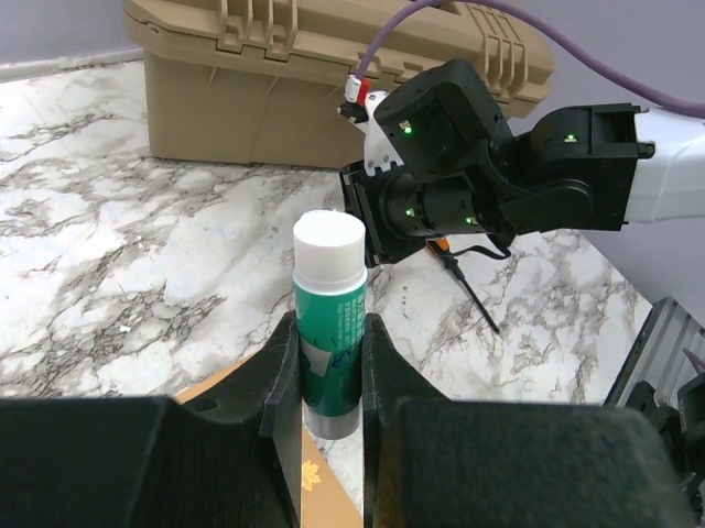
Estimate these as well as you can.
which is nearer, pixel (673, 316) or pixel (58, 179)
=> pixel (58, 179)
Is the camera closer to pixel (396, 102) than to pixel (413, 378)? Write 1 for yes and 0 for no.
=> 0
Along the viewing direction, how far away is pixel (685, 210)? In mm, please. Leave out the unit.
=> 265
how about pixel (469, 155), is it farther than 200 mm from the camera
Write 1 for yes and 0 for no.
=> 1
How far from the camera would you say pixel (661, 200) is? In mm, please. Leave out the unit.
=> 264
